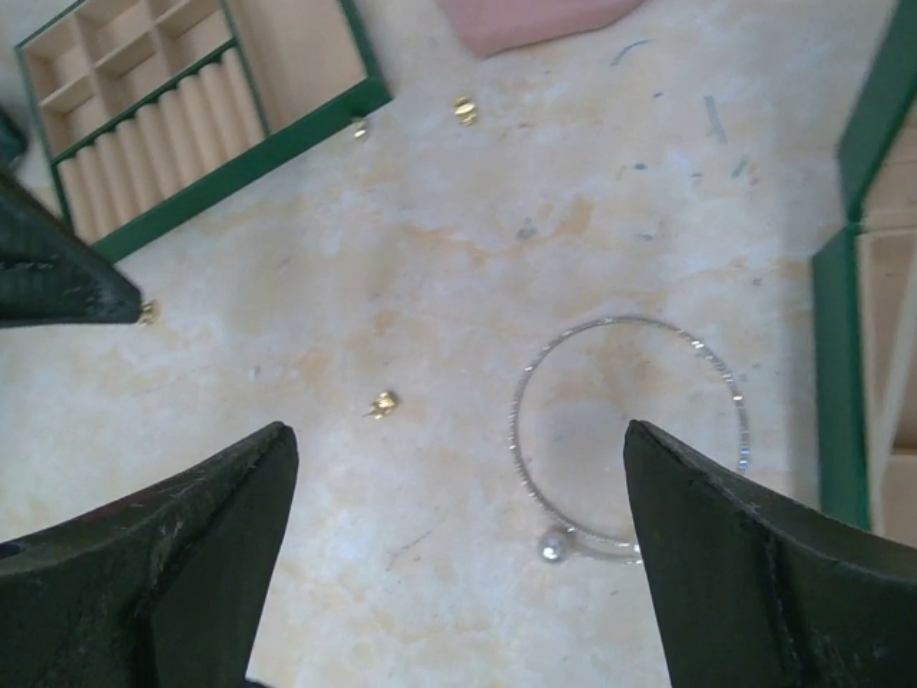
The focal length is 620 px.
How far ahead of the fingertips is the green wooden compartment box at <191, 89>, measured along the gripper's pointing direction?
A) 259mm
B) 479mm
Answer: A
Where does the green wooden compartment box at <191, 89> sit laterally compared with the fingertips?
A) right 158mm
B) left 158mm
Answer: B
